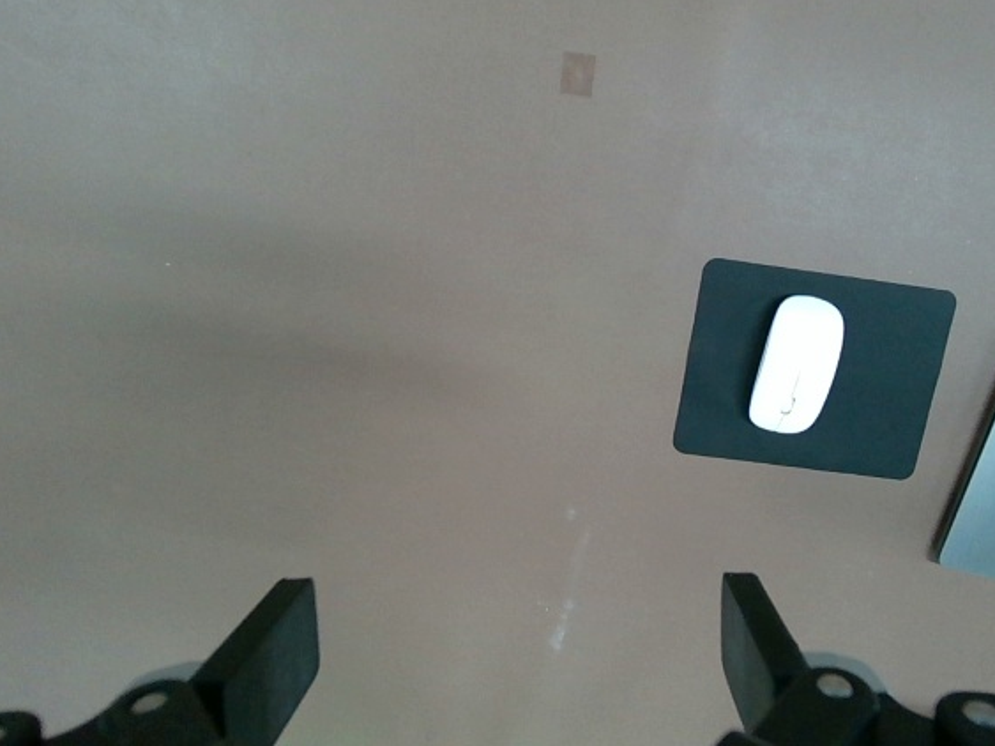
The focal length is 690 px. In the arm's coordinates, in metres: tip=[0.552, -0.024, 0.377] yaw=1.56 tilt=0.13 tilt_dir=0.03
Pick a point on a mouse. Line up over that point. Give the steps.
Mouse: pixel (797, 366)
Where the gripper would land: (549, 301)
Error right in the image ≈ 0.192 m
Error up in the image ≈ -0.051 m
Image right, in the arm's axes = (cos(yaw), sin(yaw)) = (cos(1.56), sin(1.56)) = (0.011, 1.000)
Image up, in the arm's axes = (-sin(yaw), cos(yaw)) = (-1.000, 0.011)
Move = error right × image right + error up × image up = 0.192 × (0.011, 1.000) + (-0.051) × (-1.000, 0.011) = (0.053, 0.191) m
New position = tip + move = (0.552, -0.024) + (0.053, 0.191) = (0.605, 0.167) m
Distance to move = √(0.053² + 0.191²) = 0.198 m
Lined up already (within 0.02 m)? 0.198 ≥ 0.02, so no
